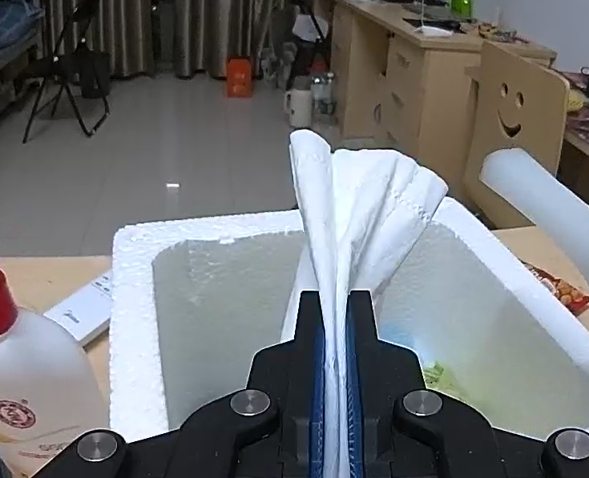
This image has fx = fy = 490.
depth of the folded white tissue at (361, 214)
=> 0.14 m
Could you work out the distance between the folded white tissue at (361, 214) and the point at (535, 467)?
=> 0.09 m
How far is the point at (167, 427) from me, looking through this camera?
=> 0.14 m
